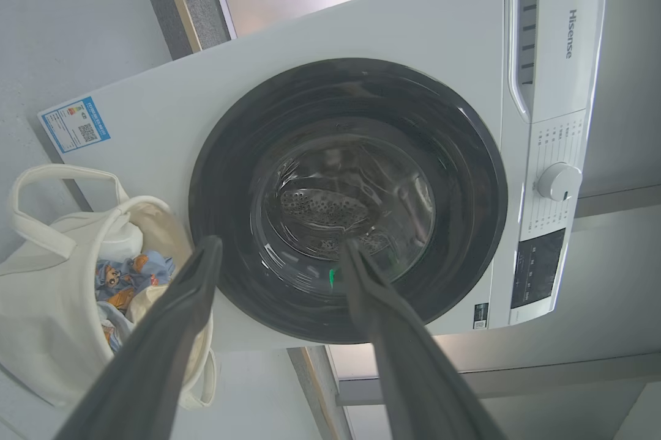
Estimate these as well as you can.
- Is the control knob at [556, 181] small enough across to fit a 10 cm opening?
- yes
